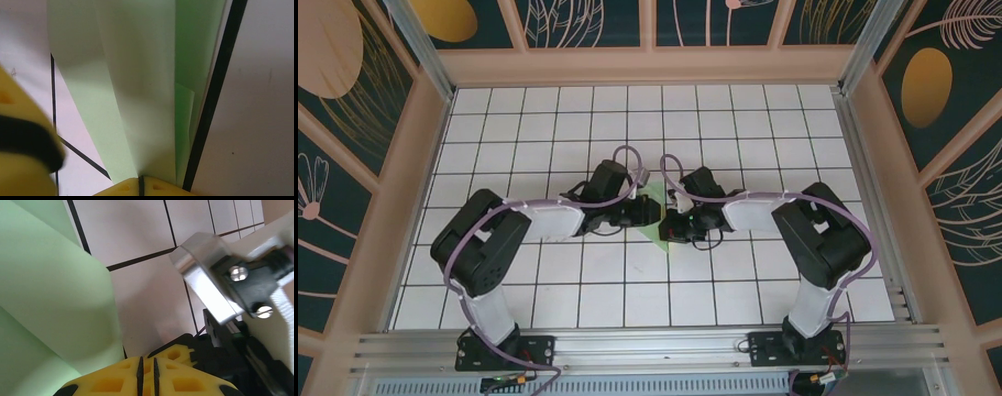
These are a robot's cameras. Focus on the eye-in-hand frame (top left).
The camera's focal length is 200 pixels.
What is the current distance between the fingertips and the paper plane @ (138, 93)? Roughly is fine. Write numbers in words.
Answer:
four centimetres
